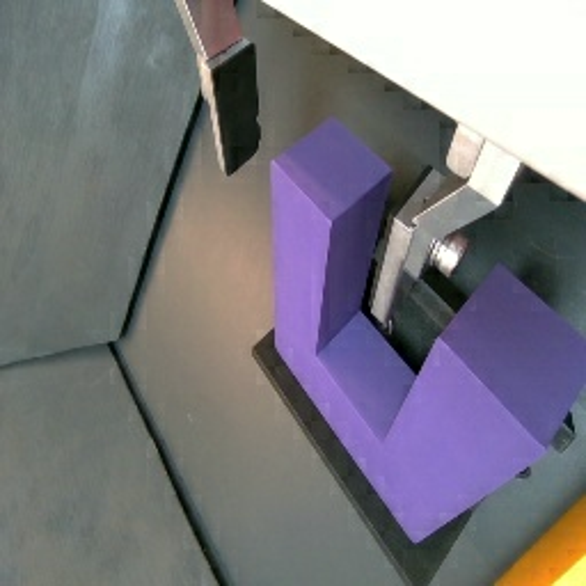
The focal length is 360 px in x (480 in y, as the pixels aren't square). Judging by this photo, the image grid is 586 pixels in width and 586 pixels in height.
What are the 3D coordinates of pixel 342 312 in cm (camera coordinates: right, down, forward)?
(2.4, 0.7, 15.7)

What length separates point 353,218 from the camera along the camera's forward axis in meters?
0.120

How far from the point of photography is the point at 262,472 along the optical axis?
251 millimetres

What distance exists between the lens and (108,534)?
0.285m

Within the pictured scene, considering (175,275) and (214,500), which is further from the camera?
(175,275)

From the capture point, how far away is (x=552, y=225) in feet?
0.504

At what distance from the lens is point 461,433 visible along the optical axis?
0.101 metres

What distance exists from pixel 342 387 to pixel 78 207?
0.854 feet

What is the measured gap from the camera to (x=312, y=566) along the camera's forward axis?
0.228 metres

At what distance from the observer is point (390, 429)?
0.482ft

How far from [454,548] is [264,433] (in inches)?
4.92

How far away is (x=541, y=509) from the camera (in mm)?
158

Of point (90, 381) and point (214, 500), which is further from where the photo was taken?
point (90, 381)

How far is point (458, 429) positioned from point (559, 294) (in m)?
0.091

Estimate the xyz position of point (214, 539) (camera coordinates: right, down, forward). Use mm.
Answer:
(-57, 147, 281)

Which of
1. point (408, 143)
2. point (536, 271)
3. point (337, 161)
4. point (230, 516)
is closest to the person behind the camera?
point (337, 161)

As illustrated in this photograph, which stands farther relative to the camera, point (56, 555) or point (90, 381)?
point (90, 381)

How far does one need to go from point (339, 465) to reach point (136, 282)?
23.2 centimetres

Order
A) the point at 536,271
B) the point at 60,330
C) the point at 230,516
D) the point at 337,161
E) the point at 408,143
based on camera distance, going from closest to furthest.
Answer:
1. the point at 337,161
2. the point at 536,271
3. the point at 408,143
4. the point at 230,516
5. the point at 60,330

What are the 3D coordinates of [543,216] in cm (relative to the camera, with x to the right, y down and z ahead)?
(11.3, -2.5, 15.5)

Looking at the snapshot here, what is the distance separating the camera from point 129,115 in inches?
10.83

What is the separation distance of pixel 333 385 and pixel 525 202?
106mm

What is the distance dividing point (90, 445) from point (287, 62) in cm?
29.0
